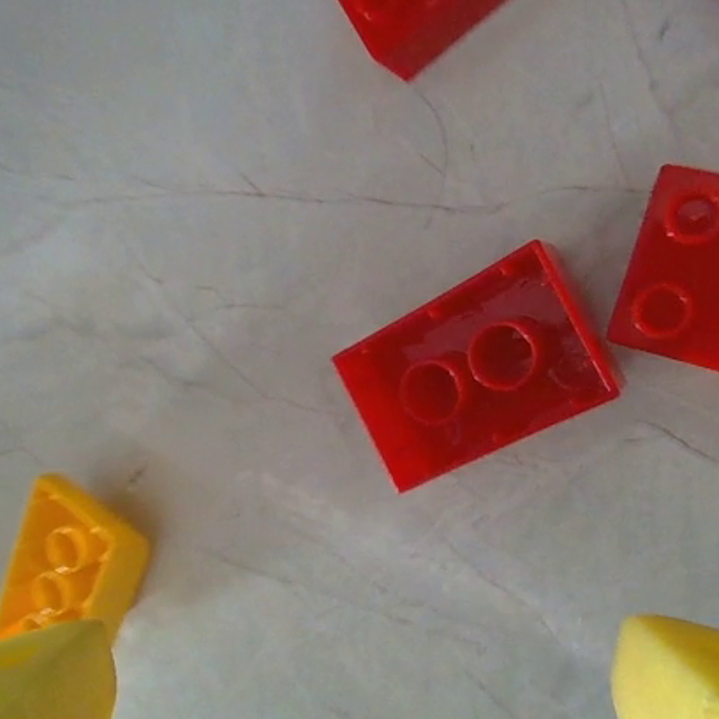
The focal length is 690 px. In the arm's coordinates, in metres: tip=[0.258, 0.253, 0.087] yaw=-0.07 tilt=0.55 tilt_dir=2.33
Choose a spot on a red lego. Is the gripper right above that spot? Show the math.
Red lego: pixel (476, 365)
Going straight down, the gripper lands at: (490, 517)
Gap right in the image ~ 0.002 m
Gap up in the image ~ 0.036 m
Image right, in the arm's axes = (cos(yaw), sin(yaw)) = (cos(-0.07), sin(-0.07)) = (0.998, -0.070)
Image up, in the arm's axes = (-sin(yaw), cos(yaw)) = (0.070, 0.998)
Move = gap right * image right + gap up * image up = 0.002 * (0.998, -0.070) + 0.036 * (0.070, 0.998) = (0.005, 0.036) m
Target = tip + move = (0.258, 0.253) + (0.005, 0.036) = (0.263, 0.289) m
Distance to move = sqrt(0.005**2 + 0.036**2) = 0.036 m
Lined up (within 0.02 m)? 0.036 >= 0.02, so no
